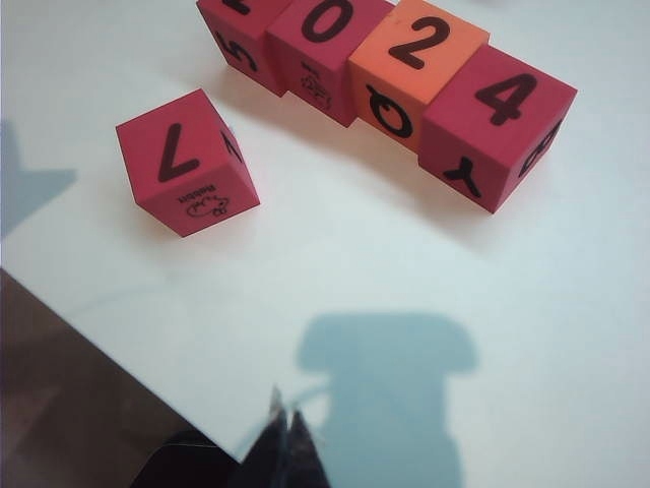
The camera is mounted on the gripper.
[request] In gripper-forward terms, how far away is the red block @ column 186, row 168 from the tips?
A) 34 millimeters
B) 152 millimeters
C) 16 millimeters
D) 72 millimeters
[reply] B
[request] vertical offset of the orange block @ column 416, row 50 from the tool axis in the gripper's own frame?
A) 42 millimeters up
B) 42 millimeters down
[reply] A
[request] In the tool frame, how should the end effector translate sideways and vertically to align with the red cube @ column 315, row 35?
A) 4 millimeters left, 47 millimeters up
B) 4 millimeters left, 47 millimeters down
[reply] A
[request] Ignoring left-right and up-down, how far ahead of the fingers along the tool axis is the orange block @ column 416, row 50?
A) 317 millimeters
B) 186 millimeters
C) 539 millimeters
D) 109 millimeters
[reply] B
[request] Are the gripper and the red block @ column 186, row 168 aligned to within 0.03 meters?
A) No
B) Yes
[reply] A
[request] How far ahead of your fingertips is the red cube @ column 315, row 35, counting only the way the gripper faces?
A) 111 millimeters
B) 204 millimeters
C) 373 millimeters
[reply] B
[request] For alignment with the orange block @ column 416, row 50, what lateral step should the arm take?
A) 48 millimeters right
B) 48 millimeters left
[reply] A
